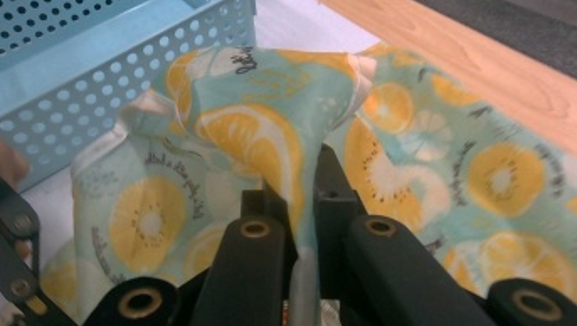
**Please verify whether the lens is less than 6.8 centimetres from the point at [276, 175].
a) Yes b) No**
b) No

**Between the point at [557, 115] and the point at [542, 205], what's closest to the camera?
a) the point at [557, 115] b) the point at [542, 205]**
b) the point at [542, 205]

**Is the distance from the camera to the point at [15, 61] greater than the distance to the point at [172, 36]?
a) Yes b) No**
a) Yes

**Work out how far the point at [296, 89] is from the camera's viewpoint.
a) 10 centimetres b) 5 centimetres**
a) 10 centimetres

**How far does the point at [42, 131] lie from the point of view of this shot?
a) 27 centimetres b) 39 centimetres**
a) 27 centimetres

